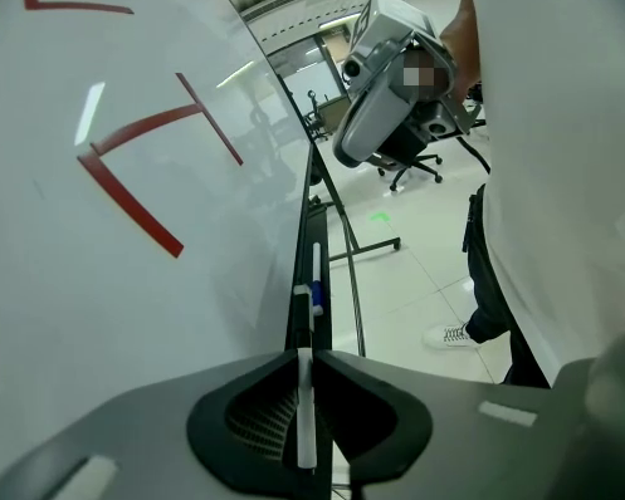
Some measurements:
Q1. Does the camera see the surface at (x=425, y=204) from a shorter distance than the surface at (x=299, y=162)? True or false?
A1. False

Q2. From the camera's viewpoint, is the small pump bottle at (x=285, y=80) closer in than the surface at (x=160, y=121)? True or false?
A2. This photo doesn't show any small pump bottle.

Q3. What's the depth of the tray at (x=303, y=233) in this frame?
A3. Maybe 317 millimeters.

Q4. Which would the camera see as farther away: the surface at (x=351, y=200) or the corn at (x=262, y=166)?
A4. This photo doesn't show any corn.

